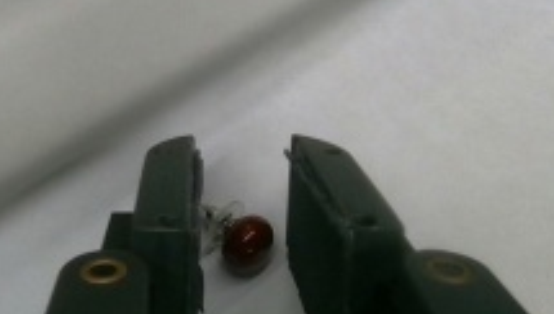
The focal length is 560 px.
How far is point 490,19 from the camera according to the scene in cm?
15.0

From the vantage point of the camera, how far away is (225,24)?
13.3 centimetres

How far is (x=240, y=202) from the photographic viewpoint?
117 mm

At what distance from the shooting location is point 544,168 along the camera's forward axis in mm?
135

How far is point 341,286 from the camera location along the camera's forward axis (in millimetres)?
75

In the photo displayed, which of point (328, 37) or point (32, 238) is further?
point (328, 37)

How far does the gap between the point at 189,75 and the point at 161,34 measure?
0.013m

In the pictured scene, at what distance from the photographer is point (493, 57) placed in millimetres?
145

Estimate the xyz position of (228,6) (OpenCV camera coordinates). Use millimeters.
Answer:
(-12, -37, 135)

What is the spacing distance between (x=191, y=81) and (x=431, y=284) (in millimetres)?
75

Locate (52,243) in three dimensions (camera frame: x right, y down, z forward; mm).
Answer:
(-44, 17, 105)

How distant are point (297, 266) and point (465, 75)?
70 mm

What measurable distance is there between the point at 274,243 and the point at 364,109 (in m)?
0.039

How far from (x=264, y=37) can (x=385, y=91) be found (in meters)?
0.031

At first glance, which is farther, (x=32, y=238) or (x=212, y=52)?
(x=212, y=52)

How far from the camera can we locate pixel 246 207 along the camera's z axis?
11.7 centimetres

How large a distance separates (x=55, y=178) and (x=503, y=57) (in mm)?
110

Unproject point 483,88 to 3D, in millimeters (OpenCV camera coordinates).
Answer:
(47, -16, 141)

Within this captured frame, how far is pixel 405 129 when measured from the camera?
0.433 ft

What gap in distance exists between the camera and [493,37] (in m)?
0.148
